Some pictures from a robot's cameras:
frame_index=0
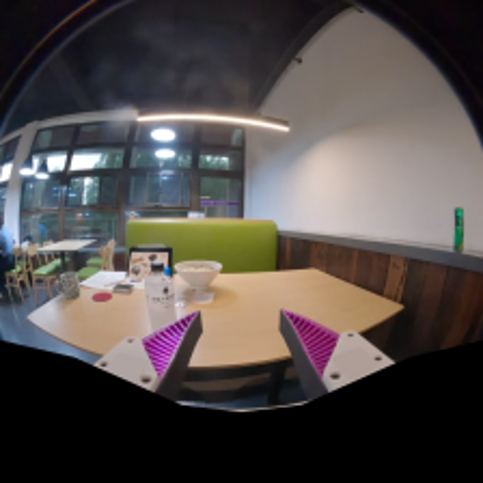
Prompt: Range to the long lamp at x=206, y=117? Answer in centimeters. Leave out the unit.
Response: 114

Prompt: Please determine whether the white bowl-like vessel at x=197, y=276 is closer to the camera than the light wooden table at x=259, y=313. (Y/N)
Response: N

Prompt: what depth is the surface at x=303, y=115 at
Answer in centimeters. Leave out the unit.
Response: 153

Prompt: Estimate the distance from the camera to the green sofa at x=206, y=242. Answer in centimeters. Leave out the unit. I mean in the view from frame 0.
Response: 154

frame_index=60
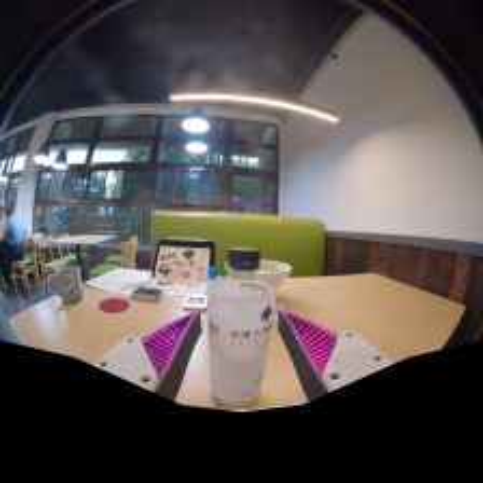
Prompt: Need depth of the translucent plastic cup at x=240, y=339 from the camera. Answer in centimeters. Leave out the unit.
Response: 15

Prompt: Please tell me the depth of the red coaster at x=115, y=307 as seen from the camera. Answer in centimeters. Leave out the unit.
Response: 37

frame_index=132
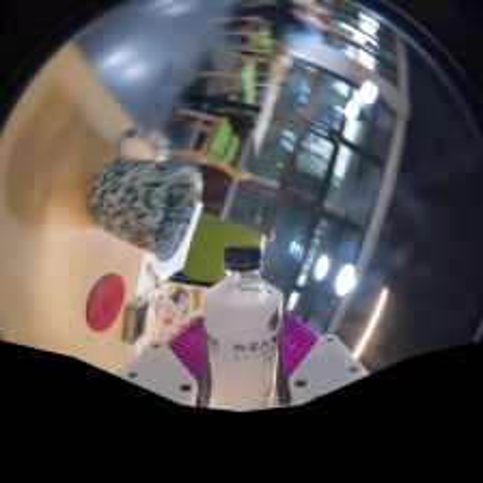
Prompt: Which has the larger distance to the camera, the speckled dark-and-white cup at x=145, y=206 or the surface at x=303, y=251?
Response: surface at x=303, y=251

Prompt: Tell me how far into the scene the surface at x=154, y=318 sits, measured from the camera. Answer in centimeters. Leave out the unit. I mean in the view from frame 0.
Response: 36

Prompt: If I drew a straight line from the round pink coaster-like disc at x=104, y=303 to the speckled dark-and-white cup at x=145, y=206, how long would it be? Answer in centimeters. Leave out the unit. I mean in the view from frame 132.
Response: 17

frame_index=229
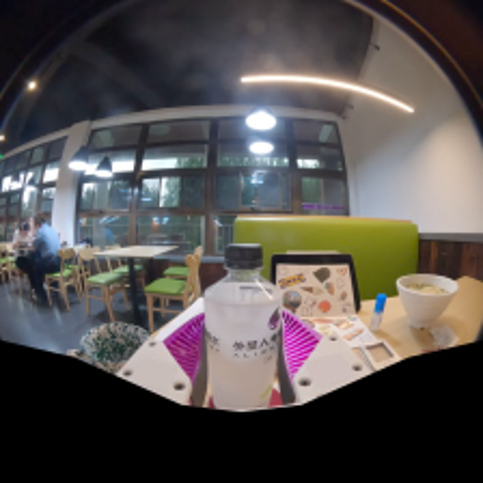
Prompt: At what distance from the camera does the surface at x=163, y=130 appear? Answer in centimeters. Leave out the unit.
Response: 283

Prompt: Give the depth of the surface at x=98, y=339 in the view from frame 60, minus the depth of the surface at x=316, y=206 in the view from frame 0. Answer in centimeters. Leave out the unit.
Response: -128

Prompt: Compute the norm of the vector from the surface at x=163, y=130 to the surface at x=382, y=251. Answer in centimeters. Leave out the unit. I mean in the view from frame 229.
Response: 369

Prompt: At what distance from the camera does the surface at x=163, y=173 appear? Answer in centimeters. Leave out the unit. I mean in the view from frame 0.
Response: 303

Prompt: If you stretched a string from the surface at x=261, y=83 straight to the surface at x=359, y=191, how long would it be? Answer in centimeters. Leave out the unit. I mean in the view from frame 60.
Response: 238

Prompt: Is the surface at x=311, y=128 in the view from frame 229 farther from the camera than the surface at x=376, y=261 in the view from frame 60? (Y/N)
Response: Y

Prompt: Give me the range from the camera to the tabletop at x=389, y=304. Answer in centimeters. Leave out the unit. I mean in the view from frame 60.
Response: 42

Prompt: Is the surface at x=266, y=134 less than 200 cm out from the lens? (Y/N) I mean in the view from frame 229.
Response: N

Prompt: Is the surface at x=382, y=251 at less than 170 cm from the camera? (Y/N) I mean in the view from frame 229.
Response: Y

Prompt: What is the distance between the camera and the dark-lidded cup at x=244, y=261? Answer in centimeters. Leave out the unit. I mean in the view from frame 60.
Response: 16

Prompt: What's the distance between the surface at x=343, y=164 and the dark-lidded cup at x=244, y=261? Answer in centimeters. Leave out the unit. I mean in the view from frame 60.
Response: 176

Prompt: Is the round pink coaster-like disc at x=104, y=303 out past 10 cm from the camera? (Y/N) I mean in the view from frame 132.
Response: Y

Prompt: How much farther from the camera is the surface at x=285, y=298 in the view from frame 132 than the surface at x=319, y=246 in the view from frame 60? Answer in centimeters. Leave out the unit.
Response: 167

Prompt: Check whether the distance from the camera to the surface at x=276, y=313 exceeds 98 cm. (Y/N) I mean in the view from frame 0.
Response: N

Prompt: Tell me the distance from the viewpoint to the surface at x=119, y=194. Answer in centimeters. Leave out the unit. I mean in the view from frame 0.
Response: 277

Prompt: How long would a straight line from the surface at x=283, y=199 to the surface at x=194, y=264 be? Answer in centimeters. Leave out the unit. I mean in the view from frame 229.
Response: 187

